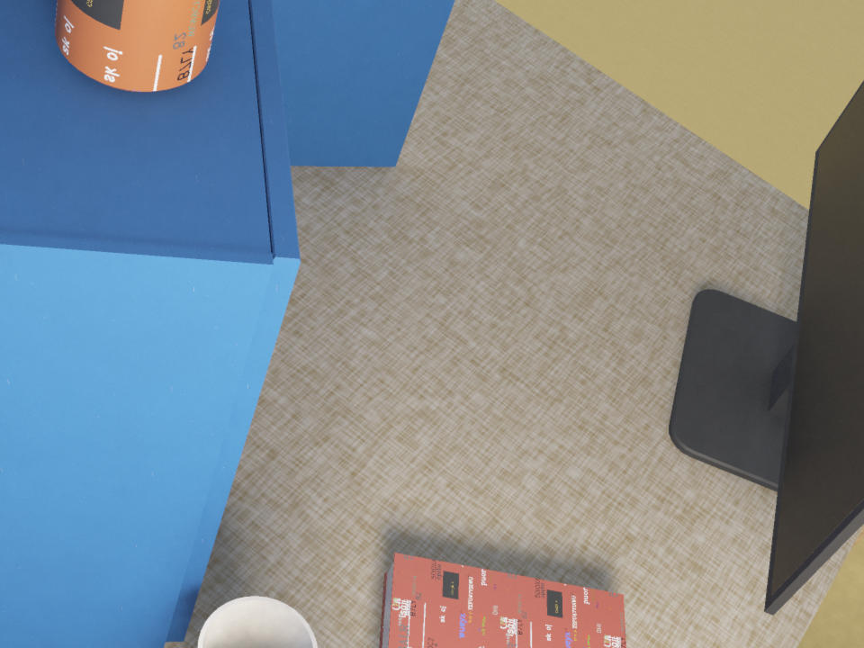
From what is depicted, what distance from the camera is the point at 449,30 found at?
5.137 ft

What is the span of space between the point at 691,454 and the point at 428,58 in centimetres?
44.1

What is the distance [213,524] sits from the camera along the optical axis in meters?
0.883

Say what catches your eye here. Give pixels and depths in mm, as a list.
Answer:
- monitor [814,373]: 1183 mm

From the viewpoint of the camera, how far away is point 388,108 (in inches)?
52.09

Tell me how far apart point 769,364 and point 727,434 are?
11.2cm

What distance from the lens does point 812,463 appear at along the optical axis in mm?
1101

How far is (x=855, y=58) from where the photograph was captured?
3145 mm

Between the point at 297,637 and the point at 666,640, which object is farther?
the point at 666,640

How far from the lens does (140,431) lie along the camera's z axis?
2.566 ft

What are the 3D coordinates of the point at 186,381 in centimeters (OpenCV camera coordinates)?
(-13.4, 3.1, 75.1)

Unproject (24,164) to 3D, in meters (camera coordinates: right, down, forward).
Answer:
(-0.203, -0.079, 0.682)

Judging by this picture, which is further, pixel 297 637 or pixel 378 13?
pixel 378 13

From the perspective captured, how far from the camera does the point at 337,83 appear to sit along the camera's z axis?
50.37 inches

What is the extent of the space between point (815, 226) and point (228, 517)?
0.658 m

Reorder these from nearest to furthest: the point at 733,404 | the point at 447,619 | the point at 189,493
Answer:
the point at 189,493 < the point at 447,619 < the point at 733,404

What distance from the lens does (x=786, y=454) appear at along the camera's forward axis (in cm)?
117.6

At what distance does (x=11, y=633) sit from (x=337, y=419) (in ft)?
1.102
